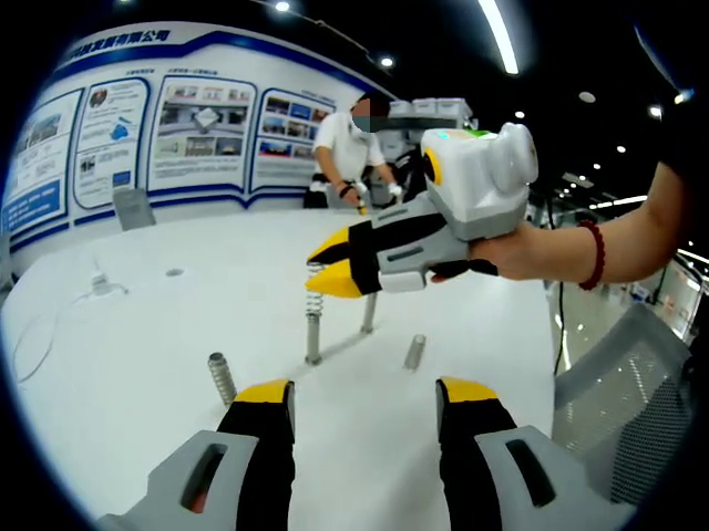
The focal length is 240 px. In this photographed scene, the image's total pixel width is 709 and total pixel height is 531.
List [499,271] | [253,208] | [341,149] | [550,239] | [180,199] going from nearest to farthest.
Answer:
[550,239] < [499,271] < [341,149] < [180,199] < [253,208]

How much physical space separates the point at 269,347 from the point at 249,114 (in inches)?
91.86

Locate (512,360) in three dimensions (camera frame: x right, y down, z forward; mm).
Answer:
(210, 123, 259)

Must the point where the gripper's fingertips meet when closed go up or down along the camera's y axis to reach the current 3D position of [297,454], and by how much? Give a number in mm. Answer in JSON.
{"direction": "down", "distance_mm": 79}

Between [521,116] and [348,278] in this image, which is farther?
[521,116]

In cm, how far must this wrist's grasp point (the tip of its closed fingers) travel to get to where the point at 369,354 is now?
14.8

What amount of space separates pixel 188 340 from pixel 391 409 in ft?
0.787

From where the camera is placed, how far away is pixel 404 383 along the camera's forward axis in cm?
22.0

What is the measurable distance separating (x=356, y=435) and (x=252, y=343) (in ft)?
0.514

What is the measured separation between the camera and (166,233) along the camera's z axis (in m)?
0.575

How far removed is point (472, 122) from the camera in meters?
2.031

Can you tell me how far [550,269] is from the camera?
0.156 metres

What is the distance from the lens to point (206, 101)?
1.291 meters

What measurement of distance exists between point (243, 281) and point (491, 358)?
41.1 centimetres

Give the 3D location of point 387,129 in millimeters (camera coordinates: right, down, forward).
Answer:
(344, -1854, 2668)

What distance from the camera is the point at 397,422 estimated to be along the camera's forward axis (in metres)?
0.174

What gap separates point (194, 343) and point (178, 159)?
2.041 metres

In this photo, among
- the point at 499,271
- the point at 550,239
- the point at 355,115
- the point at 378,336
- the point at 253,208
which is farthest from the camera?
the point at 253,208

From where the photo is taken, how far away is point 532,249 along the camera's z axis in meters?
0.153

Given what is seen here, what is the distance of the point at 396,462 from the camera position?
0.134m

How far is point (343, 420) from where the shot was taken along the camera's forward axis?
170 millimetres

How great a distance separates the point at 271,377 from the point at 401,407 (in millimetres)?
128

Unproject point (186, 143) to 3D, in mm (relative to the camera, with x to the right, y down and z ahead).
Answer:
(-1476, -1084, 1351)

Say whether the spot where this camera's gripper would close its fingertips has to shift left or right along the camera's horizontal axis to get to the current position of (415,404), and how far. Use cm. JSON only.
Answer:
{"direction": "right", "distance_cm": 4.9}

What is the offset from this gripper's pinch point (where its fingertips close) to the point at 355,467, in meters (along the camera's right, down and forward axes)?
(-0.008, 0.087, 0.013)

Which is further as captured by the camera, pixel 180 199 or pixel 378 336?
pixel 180 199

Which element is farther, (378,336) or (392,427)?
(378,336)
